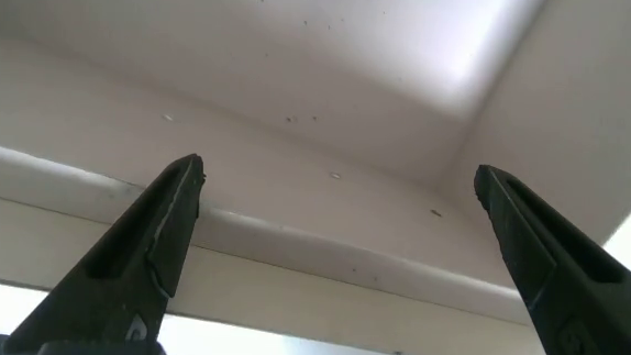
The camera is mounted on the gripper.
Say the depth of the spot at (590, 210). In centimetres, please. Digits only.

17.5

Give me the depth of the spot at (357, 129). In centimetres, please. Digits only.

26.9

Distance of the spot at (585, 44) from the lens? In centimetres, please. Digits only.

20.2

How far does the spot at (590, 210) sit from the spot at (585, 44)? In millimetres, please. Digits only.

97

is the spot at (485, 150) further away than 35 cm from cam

Nope.

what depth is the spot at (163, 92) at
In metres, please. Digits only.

0.233

